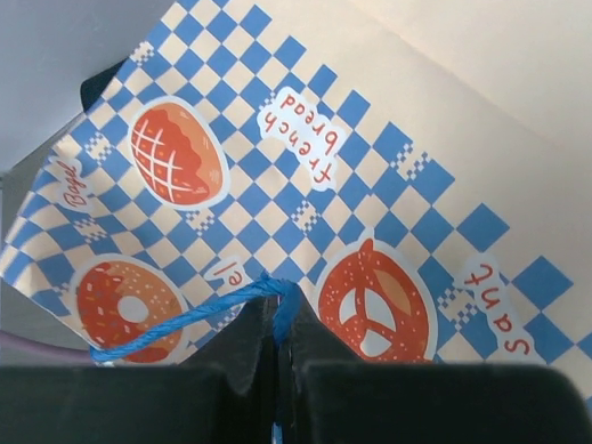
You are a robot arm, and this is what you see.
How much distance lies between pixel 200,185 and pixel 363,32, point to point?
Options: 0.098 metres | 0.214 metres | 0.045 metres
0.098 metres
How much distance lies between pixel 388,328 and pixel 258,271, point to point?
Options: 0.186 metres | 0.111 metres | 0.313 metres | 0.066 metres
0.066 metres
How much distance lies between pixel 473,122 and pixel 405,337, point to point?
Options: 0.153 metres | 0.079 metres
0.079 metres
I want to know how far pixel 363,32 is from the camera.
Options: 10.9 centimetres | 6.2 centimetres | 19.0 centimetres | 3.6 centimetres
19.0 centimetres
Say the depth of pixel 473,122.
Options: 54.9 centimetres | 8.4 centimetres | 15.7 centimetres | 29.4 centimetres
15.7 centimetres
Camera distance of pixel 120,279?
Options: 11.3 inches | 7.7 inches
7.7 inches
